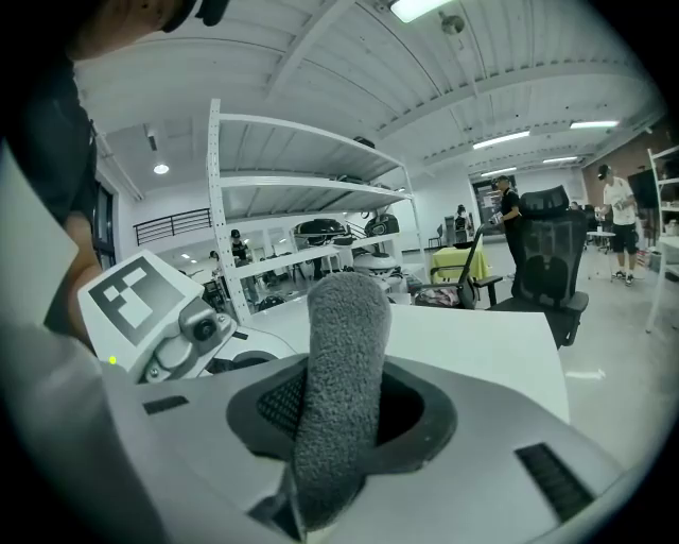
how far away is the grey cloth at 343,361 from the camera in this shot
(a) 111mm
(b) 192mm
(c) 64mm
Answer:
c
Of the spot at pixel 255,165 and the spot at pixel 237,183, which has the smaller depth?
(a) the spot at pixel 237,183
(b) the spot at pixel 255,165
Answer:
a
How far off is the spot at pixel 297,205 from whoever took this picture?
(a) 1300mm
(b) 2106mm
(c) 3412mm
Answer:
a
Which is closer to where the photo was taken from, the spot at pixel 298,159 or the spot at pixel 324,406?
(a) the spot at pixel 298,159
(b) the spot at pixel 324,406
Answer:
b
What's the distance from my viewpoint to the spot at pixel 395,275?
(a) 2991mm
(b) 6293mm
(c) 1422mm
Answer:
c
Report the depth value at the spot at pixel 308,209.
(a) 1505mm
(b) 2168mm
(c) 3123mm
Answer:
a
